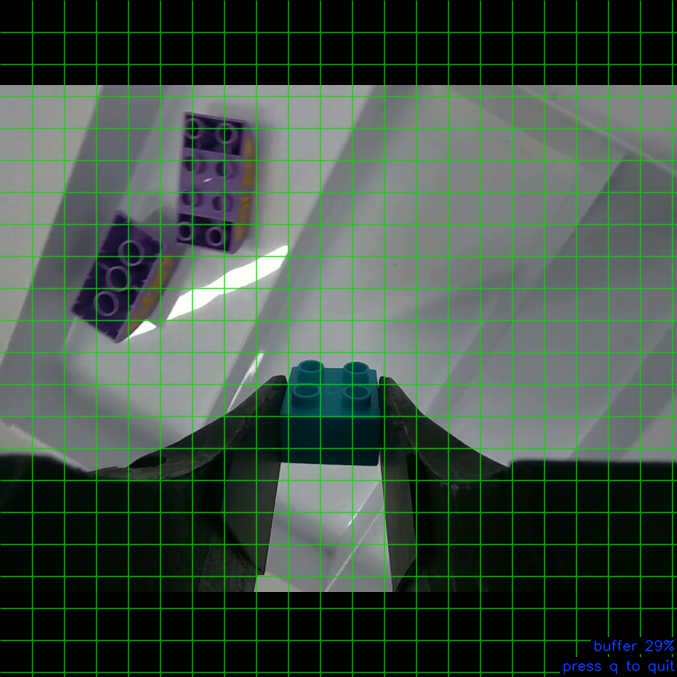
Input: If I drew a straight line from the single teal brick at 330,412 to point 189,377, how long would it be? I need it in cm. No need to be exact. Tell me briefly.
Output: The distance separating the single teal brick at 330,412 and point 189,377 is roughly 14 cm.
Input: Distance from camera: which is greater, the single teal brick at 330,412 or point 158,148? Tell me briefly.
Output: Depth comparison of the single teal brick at 330,412 and point 158,148: the farther is point 158,148.
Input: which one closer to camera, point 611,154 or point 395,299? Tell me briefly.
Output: Depth-wise, of point 611,154 and point 395,299, the nearer is point 611,154.
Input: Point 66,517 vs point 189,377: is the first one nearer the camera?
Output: Yes.
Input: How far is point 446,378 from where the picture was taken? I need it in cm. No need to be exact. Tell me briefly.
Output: Measured from the camera, point 446,378 is 22 cm away.
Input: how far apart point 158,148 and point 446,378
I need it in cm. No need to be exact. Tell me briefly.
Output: Point 158,148 and point 446,378 are 20 cm apart.
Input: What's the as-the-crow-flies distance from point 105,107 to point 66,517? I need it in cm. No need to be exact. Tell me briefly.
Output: The vector from point 105,107 to point 66,517 has a length of 21 cm.
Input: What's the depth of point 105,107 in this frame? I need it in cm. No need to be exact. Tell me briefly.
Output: Point 105,107 has a depth from the camera of 18 cm.
